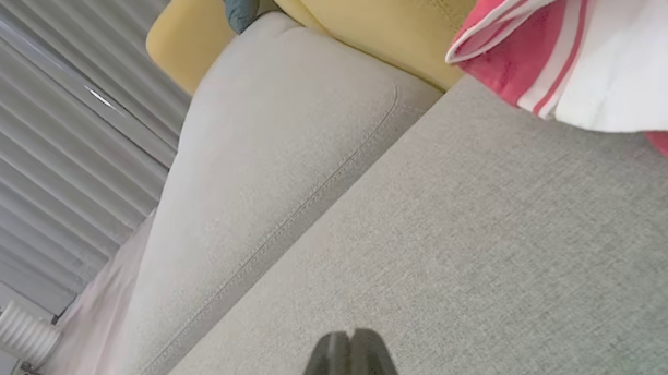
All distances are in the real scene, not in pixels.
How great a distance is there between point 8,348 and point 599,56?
3.57 meters

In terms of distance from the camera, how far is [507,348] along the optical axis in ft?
0.59

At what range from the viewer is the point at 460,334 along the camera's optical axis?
0.655 feet

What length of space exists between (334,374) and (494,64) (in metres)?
0.20

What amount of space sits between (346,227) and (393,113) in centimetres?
27.9

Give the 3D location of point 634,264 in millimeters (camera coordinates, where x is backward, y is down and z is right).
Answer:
(-170, 24, 97)

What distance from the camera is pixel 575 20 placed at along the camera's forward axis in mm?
229

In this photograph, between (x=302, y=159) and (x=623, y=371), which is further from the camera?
(x=302, y=159)

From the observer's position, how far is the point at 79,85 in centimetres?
356.6

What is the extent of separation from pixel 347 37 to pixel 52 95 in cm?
300.4

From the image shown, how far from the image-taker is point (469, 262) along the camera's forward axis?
0.23m

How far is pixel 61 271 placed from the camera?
3867 mm

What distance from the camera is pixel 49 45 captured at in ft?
11.41

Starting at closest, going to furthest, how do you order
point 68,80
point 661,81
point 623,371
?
point 623,371
point 661,81
point 68,80

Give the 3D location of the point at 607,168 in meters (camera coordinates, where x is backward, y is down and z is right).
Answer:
(-0.209, -0.007, 0.104)

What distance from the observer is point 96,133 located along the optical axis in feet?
11.98

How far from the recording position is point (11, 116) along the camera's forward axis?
11.623 feet

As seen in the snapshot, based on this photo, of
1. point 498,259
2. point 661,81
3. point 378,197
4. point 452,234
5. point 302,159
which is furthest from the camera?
point 302,159

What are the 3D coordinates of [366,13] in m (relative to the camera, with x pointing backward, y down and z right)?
(-0.712, -0.206, 0.040)

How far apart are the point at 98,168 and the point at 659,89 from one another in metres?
3.90

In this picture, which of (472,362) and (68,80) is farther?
(68,80)

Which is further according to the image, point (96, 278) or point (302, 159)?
point (96, 278)

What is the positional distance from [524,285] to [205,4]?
265.5cm
